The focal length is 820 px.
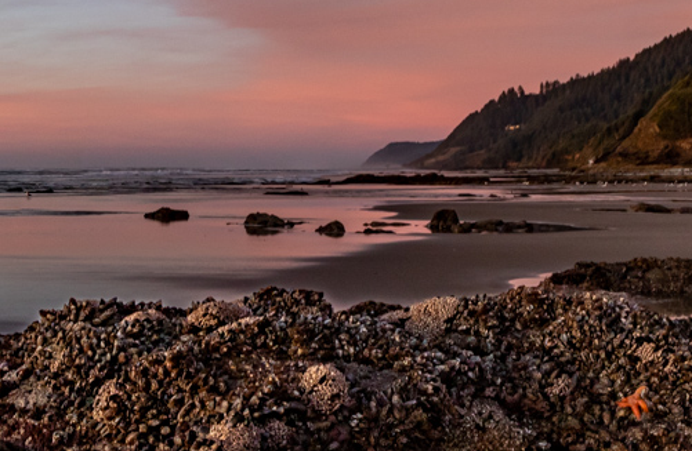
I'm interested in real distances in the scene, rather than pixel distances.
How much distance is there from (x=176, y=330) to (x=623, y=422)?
3.28 m

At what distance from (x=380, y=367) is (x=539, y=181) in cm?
7300

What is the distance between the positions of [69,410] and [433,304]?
3049 mm

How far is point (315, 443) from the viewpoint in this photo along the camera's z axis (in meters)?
5.00

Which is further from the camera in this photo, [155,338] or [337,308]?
[337,308]

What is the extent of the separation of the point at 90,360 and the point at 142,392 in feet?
2.20

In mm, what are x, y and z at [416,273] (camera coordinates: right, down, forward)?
(1193, 819, 13924)

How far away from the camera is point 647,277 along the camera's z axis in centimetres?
1194

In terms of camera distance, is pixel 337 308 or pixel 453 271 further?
pixel 453 271

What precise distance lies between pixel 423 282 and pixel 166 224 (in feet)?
45.9

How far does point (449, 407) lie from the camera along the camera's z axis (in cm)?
553

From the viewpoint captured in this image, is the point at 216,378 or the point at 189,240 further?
the point at 189,240

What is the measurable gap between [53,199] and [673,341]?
125ft

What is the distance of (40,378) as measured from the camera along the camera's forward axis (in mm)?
6058

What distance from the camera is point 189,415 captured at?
5.13 m

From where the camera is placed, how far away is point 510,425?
216 inches

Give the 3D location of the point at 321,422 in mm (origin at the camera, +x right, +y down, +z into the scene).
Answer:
(-152, 1217, 5100)

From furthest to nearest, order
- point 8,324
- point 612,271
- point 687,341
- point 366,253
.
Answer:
point 366,253 > point 612,271 > point 8,324 > point 687,341

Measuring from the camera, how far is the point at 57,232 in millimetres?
21979

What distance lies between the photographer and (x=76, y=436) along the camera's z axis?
5.40 metres

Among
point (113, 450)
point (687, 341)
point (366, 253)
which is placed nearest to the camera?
point (113, 450)

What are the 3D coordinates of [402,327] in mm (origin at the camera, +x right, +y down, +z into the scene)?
(456, 822, 6631)

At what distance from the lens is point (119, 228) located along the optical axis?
77.3ft
